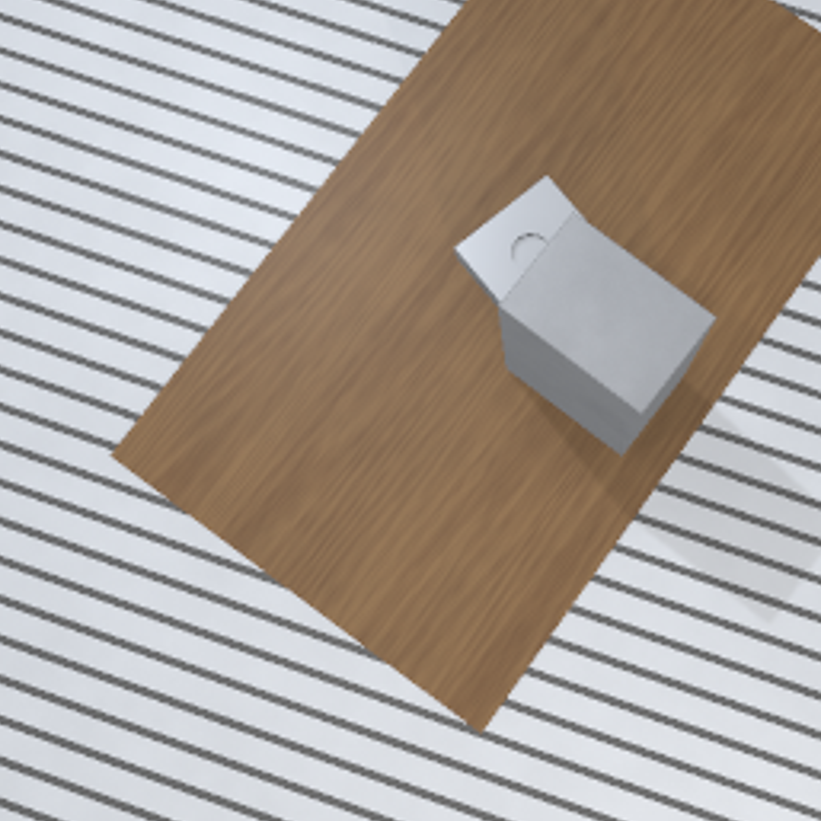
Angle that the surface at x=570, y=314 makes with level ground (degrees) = 0
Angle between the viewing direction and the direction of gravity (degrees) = 11
